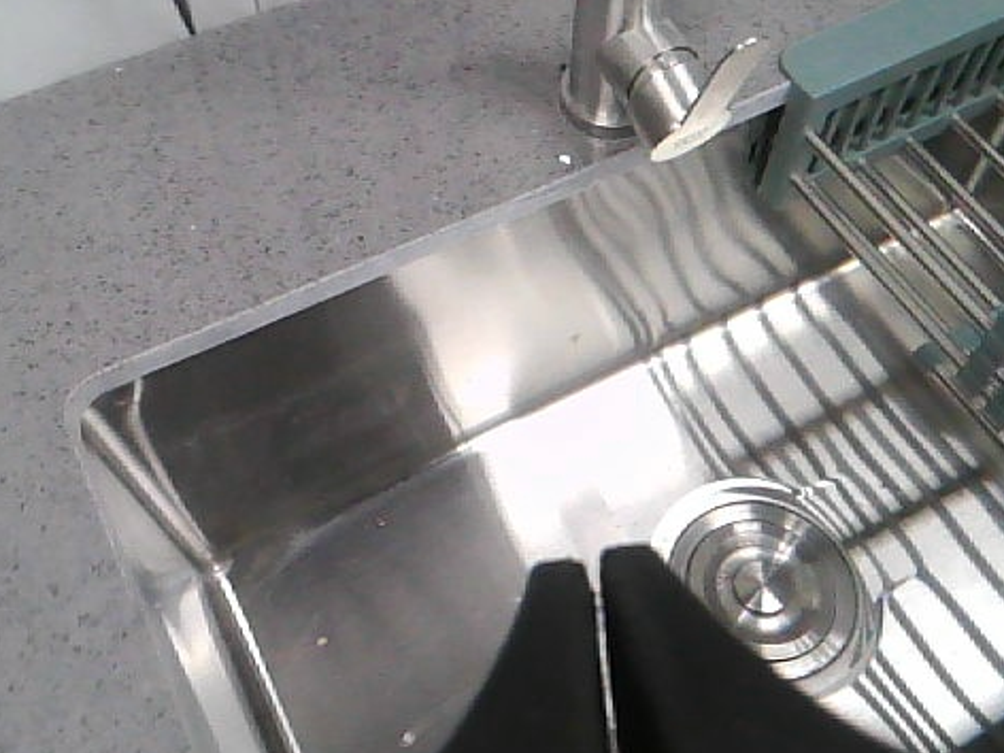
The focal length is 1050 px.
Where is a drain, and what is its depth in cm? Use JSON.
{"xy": [751, 549], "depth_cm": 60.4}
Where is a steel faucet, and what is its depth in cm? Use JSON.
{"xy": [632, 73], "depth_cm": 44.3}
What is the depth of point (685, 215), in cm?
55.9
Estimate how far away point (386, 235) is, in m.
0.47
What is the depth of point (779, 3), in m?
0.55
